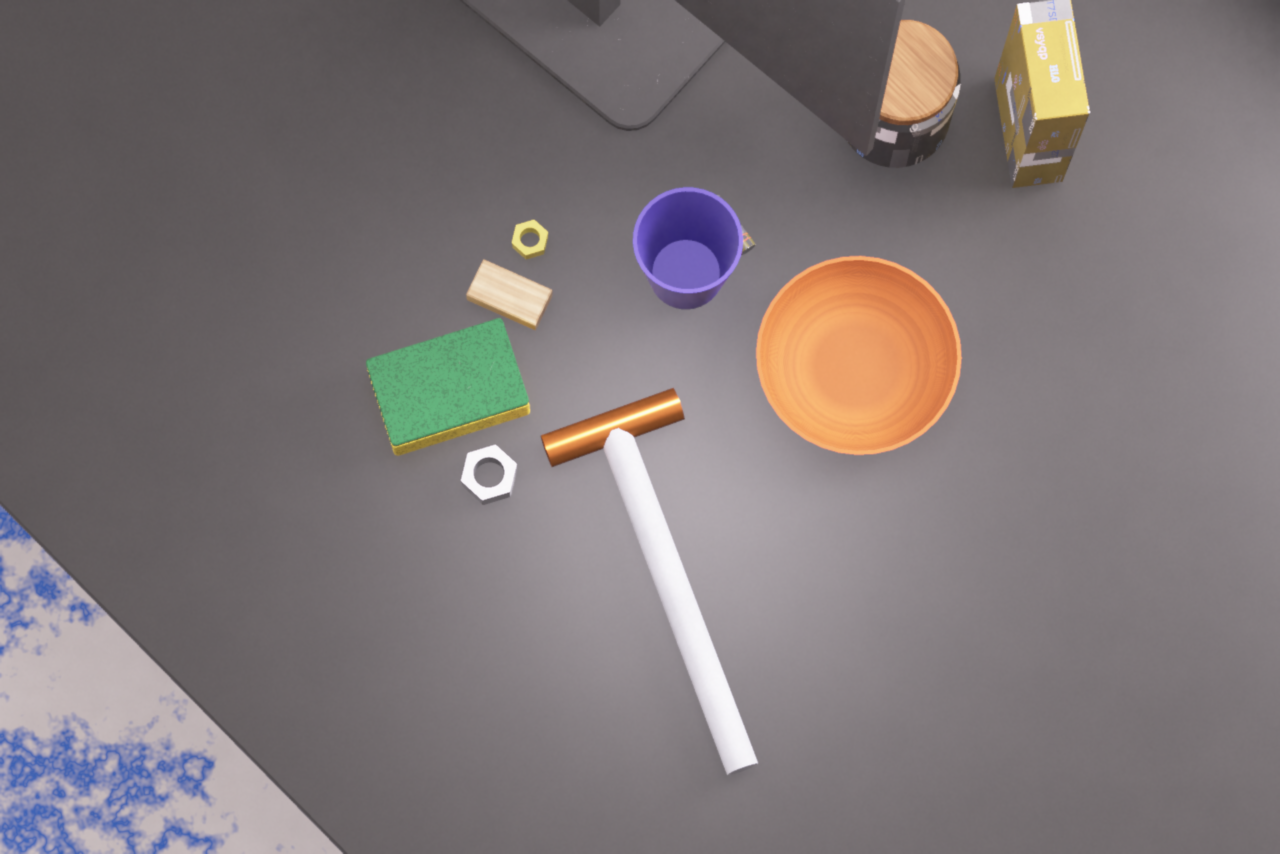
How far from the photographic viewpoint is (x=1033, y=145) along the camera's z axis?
2758 mm

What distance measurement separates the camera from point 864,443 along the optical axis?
9.165 ft

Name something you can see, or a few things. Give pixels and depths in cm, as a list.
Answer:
- hammer [660, 553]: 276.7 cm
- nut [484, 458]: 279.3 cm

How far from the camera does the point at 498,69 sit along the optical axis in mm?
2885

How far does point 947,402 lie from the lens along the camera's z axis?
2.78 m

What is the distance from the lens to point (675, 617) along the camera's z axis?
9.049 feet

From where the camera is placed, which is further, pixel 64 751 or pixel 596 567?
pixel 64 751

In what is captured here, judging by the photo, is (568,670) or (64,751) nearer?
(568,670)

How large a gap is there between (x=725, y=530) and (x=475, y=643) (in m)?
0.21

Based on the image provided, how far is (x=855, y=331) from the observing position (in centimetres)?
283.1

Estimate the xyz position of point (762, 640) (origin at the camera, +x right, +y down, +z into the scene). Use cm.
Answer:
(9.4, 16.5, 277.8)

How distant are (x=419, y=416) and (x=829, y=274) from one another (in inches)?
13.36

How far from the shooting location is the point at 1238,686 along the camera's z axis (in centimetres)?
277.1

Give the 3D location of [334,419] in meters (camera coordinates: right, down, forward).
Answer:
(-0.239, -0.006, 2.817)

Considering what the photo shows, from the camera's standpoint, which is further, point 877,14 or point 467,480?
point 467,480

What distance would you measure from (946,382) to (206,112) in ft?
2.06

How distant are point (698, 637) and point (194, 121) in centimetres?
58.1

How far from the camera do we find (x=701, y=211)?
2794 millimetres
